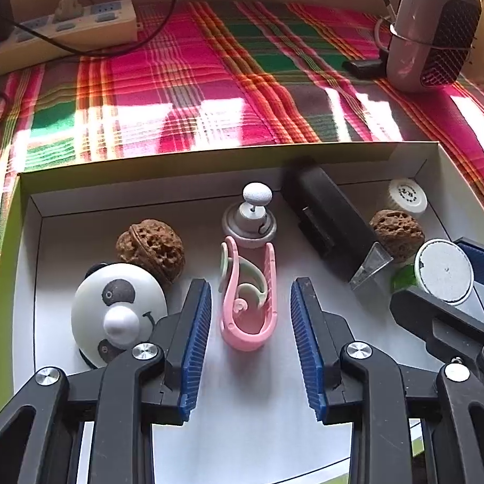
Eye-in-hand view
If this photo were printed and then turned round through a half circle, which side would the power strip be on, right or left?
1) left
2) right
2
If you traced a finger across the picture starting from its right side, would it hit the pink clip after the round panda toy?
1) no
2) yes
1
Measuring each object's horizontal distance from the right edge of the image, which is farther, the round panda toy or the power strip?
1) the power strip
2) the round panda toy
1
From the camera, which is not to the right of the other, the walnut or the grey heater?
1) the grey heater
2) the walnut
2
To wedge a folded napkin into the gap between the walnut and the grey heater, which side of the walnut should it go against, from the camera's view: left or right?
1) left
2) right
2
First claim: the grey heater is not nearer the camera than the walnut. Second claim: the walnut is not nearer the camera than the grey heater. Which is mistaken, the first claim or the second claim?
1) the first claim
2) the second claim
2
